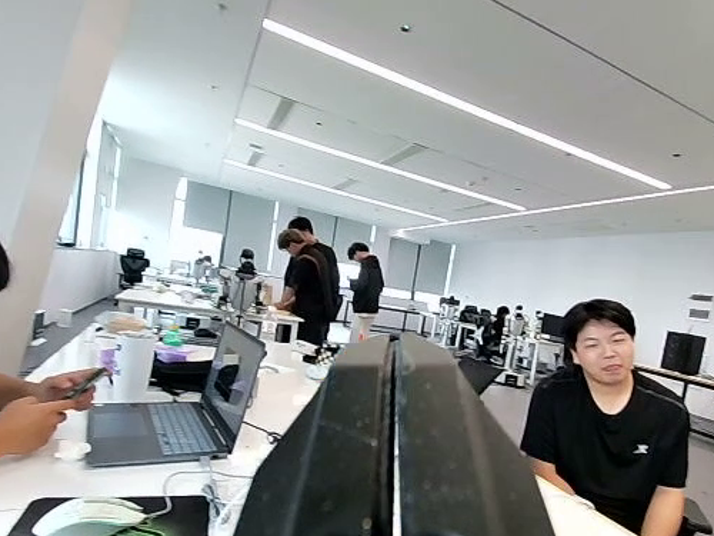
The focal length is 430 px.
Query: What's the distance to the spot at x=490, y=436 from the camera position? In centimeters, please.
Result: That's 6.0 centimeters.
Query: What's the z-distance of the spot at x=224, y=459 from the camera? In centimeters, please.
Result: The camera is 83.9 centimeters from the spot at x=224, y=459.
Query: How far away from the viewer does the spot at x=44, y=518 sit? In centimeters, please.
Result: It's roughly 56.4 centimeters from the lens.
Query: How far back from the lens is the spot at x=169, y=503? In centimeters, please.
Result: 66.4 centimeters.
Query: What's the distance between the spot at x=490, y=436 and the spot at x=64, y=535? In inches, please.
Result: Just about 27.6 inches.
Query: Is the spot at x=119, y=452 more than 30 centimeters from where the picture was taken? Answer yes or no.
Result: Yes
